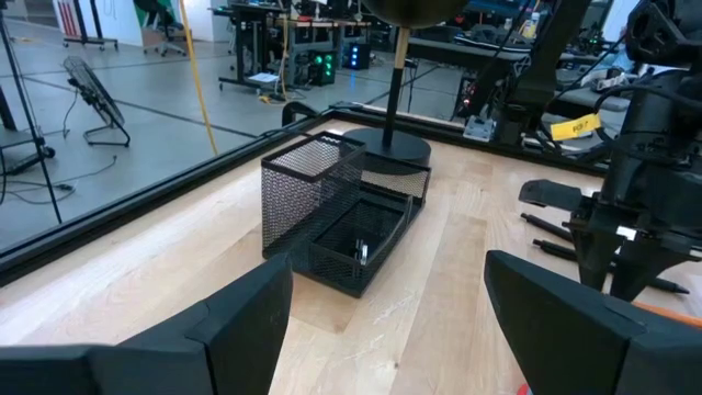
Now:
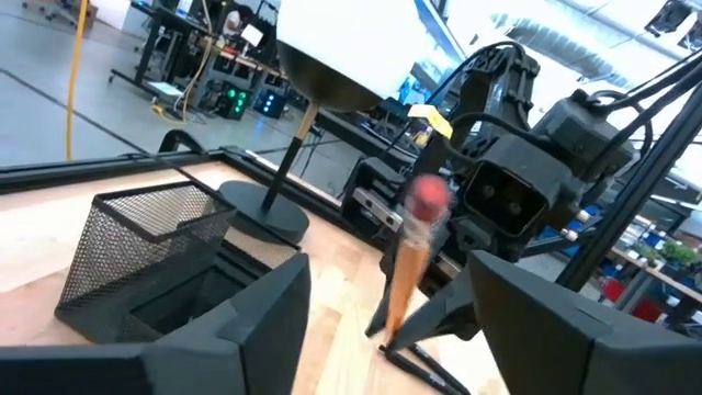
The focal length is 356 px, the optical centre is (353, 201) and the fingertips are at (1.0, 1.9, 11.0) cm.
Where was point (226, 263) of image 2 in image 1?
[371, 194]
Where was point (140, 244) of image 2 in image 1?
[304, 186]
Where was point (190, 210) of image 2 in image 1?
[329, 156]
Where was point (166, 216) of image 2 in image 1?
[314, 163]
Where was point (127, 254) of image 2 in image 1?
[297, 196]
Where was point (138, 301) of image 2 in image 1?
[316, 234]
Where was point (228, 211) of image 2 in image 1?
[361, 146]
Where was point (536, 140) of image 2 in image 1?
out of view
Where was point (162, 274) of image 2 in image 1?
[325, 216]
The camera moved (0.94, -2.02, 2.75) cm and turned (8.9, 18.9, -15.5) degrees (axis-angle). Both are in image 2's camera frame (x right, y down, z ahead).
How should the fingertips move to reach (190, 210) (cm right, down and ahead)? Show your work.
In image 1: (329, 156)
Lens distortion: small
With the camera's turn undone = (329, 156) rotated by (-8.9, -18.9, 15.5) degrees = (212, 188)
Parallax in x = 212 - 190 = 22 px
Pixels from centre = 212 - 353 = -141 px
Depth = (focal length * move right - pixels from centre * move ahead) / parallax = (356 * 0.94 - (-141) * 2.75) / 22 = (334.64 - (-387.75)) / 22 = 722.39 / 22 = 32.8 cm
Right of the camera = (x - centre x) * depth / focal length = (190 - 353) * 32.8 / 356 = -15.0 cm
Down from the camera = (y - centre y) * depth / focal length = (210 - 201) * 32.8 / 356 = 0.8 cm
Offset = (right, down, depth) - fingertips = (-15.0, 0.8, 32.8) - (1.0, 1.9, 11.0) = (-16.0, -1.1, 21.8) cm
Is that point where the fingertips would close? no
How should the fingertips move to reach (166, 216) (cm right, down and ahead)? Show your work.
In image 1: (314, 163)
Lens distortion: small, but the shift is too small to rely on once the turn is undone
Depth by eye ≈ 29.8 cm
Right of the camera ≈ -15.8 cm
Down from the camera ≈ 1.3 cm
Offset = (right, down, depth) - fingertips = (-15.8, 1.3, 29.8) - (1.0, 1.9, 11.0) = (-16.8, -0.6, 18.8) cm
Is that point where the fingertips would close? no
